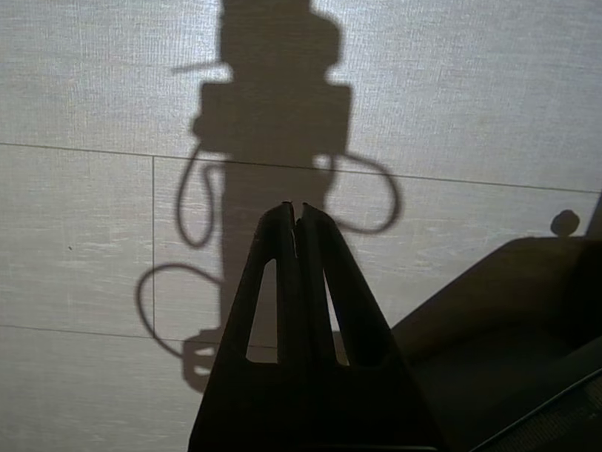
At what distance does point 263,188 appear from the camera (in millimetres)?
442

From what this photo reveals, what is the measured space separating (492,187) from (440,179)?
0.163 feet

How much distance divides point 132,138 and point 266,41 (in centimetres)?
14.3

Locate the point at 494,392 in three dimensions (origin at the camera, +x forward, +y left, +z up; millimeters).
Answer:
(402, -156, -135)

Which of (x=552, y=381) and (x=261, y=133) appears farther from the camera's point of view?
(x=261, y=133)

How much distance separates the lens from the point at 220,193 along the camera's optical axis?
1.442 feet

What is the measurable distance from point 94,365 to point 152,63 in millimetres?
323

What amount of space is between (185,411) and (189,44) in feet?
1.27

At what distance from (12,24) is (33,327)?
0.30 metres

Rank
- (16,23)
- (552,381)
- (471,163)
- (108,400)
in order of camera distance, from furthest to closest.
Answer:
(108,400)
(471,163)
(16,23)
(552,381)

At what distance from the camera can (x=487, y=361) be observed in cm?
45.5

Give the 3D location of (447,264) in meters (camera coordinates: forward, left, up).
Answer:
(0.485, -0.141, -0.038)

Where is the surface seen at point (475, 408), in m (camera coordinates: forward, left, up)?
(0.376, -0.132, -0.140)

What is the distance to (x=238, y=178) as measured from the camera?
1.430ft

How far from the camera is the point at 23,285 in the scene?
0.46 metres

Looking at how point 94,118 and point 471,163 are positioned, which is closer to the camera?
point 94,118

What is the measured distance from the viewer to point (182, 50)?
39.3 centimetres

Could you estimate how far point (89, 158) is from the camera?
41.8 cm

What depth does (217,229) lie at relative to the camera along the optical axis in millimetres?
452

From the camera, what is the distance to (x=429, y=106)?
42.8 cm

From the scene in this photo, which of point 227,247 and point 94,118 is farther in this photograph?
point 227,247

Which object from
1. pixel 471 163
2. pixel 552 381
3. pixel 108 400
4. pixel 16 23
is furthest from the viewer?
pixel 108 400

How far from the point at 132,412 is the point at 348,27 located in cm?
45.7
